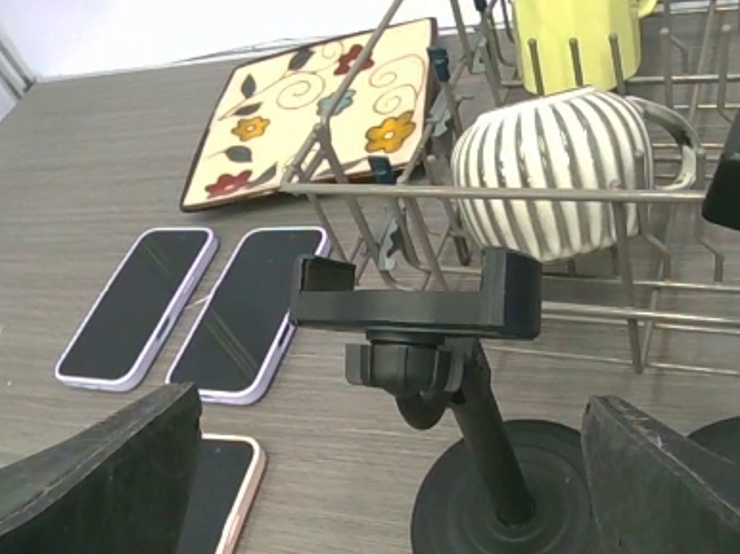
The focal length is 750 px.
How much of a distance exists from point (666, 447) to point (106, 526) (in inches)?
3.16

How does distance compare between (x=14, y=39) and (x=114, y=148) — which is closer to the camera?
(x=114, y=148)

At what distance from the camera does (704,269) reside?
16.84 inches

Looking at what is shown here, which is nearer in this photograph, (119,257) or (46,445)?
(46,445)

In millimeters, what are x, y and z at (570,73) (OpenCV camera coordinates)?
(132, -133, 495)

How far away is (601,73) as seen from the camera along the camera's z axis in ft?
1.620

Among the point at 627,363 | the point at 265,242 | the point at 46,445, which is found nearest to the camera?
the point at 627,363

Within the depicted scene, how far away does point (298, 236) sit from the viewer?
0.559m

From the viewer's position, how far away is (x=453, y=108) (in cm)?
48.1

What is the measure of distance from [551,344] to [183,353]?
9.73 inches

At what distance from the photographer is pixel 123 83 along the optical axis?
0.857 metres

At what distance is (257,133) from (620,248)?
403 mm

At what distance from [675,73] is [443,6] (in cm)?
27.3

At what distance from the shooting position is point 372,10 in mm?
774

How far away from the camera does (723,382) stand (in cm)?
38.1

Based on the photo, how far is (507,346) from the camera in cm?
44.3

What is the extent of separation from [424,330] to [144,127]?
639 millimetres

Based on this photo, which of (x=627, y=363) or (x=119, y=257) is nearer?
(x=627, y=363)

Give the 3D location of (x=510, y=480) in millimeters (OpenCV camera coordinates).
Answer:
(61, 88, 319)

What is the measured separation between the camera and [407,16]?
760 mm

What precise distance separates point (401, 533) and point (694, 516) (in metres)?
0.312

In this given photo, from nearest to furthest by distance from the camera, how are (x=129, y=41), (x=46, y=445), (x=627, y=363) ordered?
(x=627, y=363) < (x=46, y=445) < (x=129, y=41)

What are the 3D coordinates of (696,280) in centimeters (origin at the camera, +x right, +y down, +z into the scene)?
(18.8, 0.2, 42.3)
